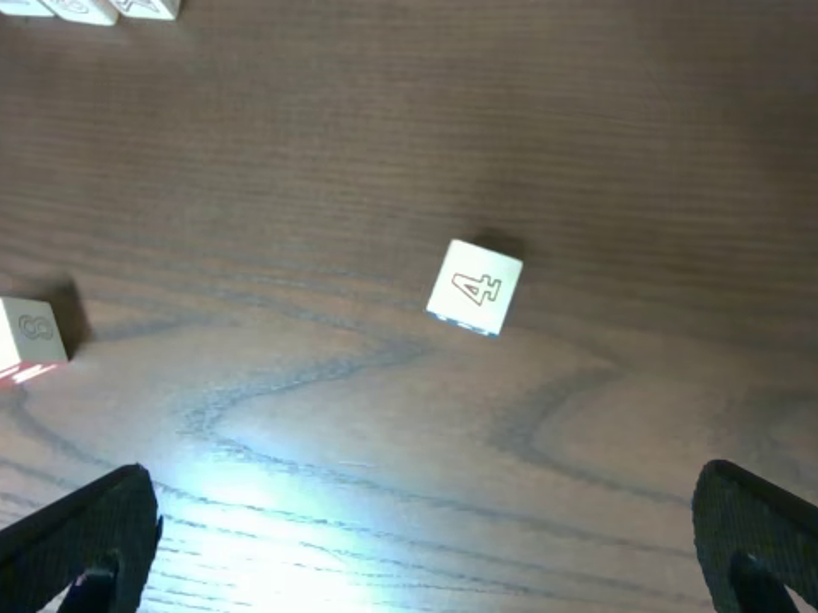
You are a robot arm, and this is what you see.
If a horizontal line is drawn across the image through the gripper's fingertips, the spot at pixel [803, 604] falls below it.
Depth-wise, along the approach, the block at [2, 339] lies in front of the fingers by 0.13 meters.
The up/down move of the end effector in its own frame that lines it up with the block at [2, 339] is 0.04 meters down.
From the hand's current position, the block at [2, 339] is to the left.
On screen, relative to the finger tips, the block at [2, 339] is higher.
